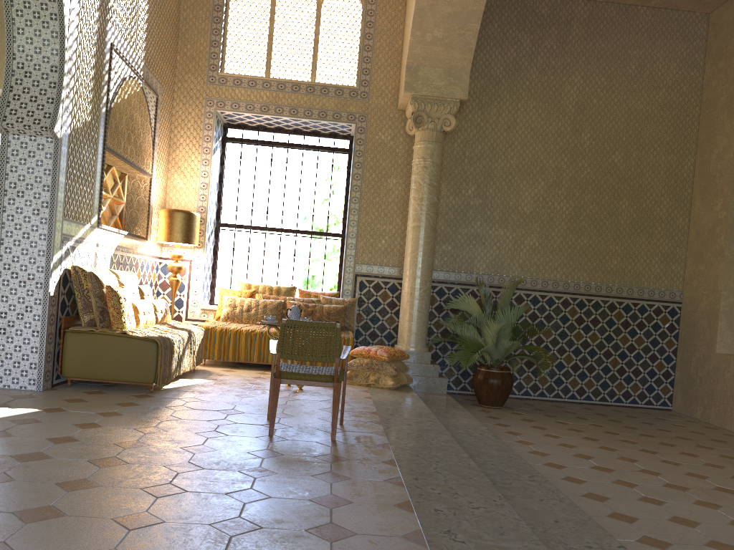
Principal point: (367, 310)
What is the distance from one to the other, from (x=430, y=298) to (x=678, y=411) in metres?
5.77

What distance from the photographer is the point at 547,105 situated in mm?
13098

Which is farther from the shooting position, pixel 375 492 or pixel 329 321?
pixel 329 321

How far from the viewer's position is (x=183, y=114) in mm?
12684

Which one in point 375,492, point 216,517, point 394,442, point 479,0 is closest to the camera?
point 216,517

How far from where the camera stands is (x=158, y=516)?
4.04m

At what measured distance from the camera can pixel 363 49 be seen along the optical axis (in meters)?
12.8

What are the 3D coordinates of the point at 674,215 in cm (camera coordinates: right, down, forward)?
(644, -200, 1330)

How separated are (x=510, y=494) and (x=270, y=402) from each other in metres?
2.90

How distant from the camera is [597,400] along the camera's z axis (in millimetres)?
13320

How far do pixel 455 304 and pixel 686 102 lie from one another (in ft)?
21.9

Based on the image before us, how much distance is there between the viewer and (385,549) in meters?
3.81

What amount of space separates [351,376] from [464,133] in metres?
5.73

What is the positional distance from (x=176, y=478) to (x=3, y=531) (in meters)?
1.37

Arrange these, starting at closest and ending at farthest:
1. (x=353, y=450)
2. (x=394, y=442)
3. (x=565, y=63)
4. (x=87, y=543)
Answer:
1. (x=87, y=543)
2. (x=353, y=450)
3. (x=394, y=442)
4. (x=565, y=63)

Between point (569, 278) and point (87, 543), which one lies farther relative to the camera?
point (569, 278)

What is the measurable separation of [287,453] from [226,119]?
9.54 meters

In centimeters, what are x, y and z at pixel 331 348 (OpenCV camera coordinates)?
(-37, 39, 655)

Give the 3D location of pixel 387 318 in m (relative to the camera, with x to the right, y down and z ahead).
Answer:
(0.42, 0.16, 13.03)

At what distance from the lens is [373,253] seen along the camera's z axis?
13.0 m

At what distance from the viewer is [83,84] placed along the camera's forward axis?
8.34 m

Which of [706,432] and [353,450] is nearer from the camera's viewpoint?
[353,450]

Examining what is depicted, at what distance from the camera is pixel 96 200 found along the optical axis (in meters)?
9.10
